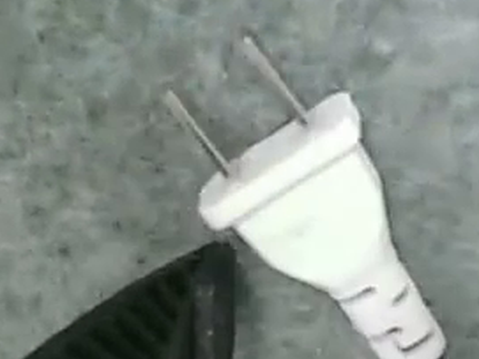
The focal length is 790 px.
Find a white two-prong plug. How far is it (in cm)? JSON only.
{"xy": [299, 195], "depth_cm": 11.1}
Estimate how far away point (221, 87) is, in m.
0.114
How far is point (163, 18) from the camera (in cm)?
11.2
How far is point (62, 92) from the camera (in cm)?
11.7
